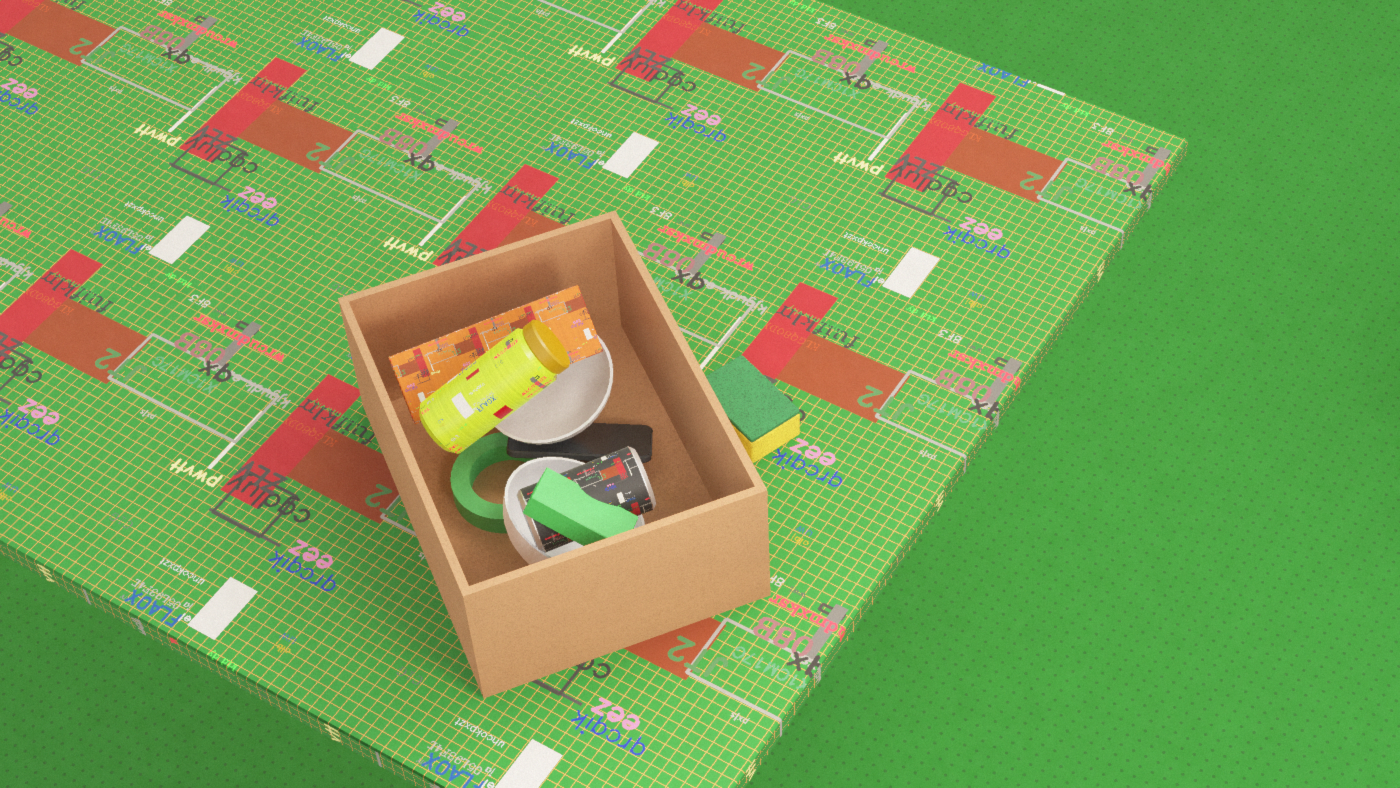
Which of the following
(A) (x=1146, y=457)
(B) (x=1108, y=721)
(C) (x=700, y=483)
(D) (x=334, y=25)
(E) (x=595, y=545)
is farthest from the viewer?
(A) (x=1146, y=457)

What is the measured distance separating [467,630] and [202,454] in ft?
1.44

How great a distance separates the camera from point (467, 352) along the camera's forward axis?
2.36 metres

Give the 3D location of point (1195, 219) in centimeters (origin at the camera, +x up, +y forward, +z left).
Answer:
(28.6, 390.0, -81.3)

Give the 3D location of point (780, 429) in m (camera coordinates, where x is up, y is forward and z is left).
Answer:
(-0.037, 2.448, -0.083)

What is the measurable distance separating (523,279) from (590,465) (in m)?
0.27

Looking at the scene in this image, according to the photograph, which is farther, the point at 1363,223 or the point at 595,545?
the point at 1363,223

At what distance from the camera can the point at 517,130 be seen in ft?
9.16

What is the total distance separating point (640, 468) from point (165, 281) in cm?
69.0

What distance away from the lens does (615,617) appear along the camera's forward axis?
227.4 cm

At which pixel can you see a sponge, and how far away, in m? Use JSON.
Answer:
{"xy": [754, 407], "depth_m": 2.453}

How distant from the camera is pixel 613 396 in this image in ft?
8.27

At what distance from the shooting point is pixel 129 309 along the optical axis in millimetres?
2633

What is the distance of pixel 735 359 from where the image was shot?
2496mm

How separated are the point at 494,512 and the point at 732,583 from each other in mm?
262

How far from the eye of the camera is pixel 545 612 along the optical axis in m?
2.22

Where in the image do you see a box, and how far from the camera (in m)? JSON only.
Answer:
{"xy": [575, 511], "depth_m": 2.247}

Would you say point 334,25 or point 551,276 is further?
point 334,25

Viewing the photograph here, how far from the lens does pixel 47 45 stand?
2.92 m
